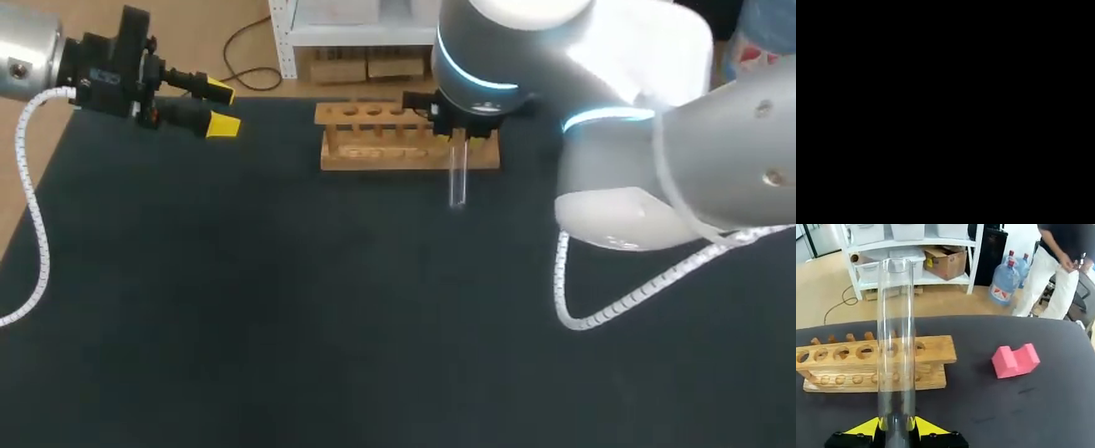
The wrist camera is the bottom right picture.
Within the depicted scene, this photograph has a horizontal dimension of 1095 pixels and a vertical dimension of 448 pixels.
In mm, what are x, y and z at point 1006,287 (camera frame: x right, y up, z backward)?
(618, 486, -1517)

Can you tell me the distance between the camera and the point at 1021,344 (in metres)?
0.34

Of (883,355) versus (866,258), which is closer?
(883,355)

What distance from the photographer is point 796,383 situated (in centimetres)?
19.8

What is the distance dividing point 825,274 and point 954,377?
2536 millimetres

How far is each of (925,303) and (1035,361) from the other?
1355 mm

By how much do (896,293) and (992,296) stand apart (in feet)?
5.62

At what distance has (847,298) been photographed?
4.914ft

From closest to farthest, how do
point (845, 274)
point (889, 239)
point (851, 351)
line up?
point (851, 351), point (889, 239), point (845, 274)

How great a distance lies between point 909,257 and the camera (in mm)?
1328

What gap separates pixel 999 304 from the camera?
167.9 centimetres

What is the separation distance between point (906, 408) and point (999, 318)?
1.106ft

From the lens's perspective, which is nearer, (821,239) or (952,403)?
(952,403)

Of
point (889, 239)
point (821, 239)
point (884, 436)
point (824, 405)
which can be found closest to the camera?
point (884, 436)

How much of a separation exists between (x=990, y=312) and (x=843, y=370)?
1.52 m

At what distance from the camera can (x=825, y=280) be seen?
172.1 cm

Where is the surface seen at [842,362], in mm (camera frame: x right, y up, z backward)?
(-116, -29, -159)

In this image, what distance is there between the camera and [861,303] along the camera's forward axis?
4.793ft

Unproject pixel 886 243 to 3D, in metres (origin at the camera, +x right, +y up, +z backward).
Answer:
(-0.406, 0.761, -1.104)

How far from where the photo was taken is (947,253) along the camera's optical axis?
1380 mm

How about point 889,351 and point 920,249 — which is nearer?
point 889,351

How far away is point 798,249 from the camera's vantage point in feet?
8.44
